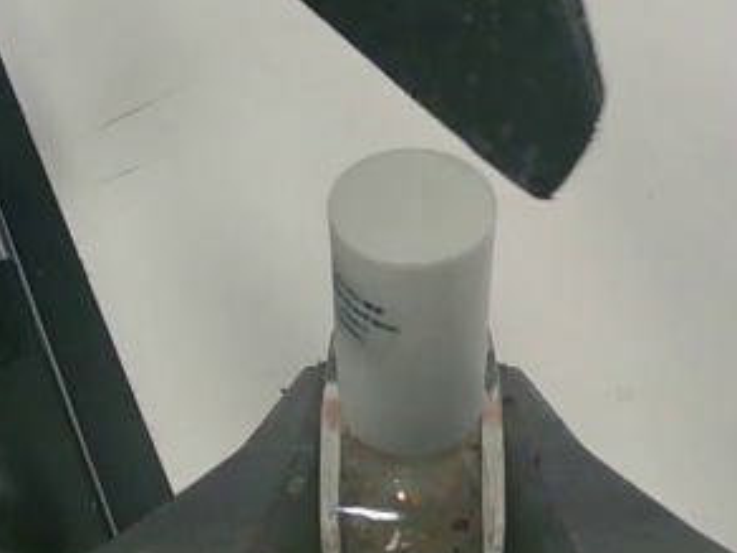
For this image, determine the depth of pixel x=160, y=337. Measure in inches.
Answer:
21.8 inches
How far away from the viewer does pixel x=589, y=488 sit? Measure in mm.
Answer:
96 millimeters
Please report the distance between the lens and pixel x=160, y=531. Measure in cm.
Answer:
8.8 centimeters
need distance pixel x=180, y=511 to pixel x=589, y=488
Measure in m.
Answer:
0.039 meters
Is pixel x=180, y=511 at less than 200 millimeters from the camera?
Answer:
yes
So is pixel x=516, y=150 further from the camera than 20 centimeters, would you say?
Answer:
no
